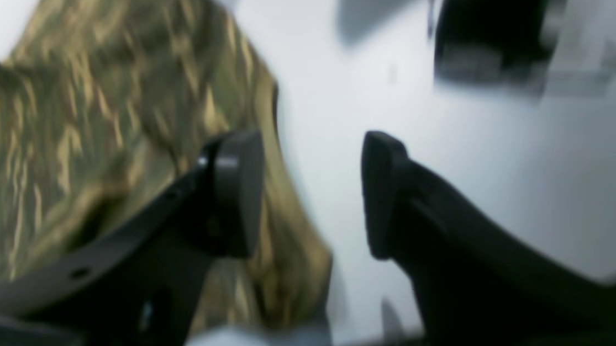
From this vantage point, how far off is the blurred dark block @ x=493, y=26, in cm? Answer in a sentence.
The blurred dark block @ x=493, y=26 sits 18.9 centimeters from the camera.
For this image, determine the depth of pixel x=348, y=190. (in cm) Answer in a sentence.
The z-distance from the camera to pixel x=348, y=190 is 22.0 centimeters.
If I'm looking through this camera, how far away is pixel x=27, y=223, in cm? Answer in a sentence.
From the viewpoint of this photo, pixel x=27, y=223 is 31.1 centimeters away.
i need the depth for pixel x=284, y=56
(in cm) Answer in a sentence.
The depth of pixel x=284, y=56 is 26.4 centimeters.
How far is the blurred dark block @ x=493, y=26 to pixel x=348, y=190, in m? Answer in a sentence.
The distance of the blurred dark block @ x=493, y=26 from pixel x=348, y=190 is about 0.140 meters.
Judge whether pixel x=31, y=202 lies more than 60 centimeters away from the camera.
No
